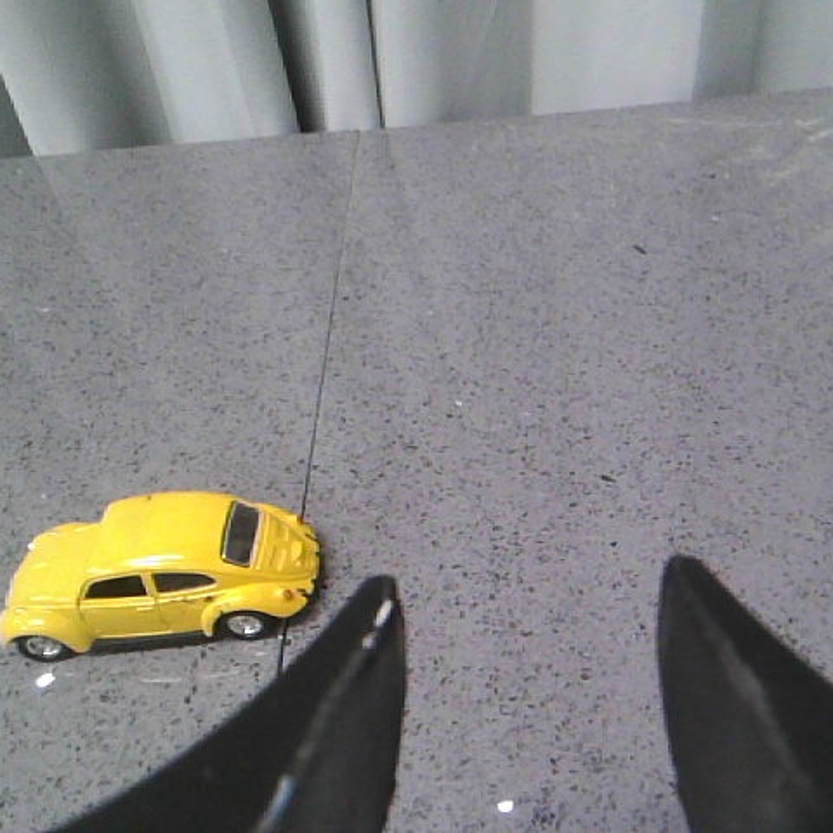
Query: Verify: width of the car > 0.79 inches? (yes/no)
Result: Yes.
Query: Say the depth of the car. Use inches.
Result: 11
